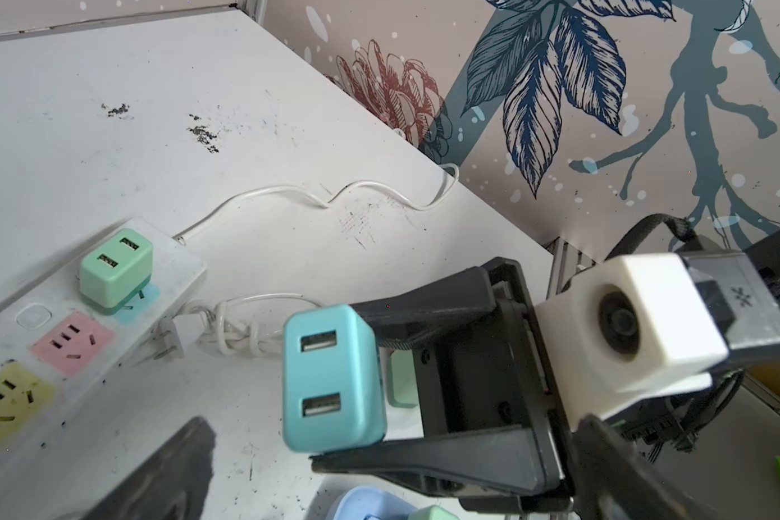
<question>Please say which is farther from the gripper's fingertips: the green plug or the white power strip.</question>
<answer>The white power strip.</answer>
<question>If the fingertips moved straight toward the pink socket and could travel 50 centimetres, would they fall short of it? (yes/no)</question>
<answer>No.</answer>
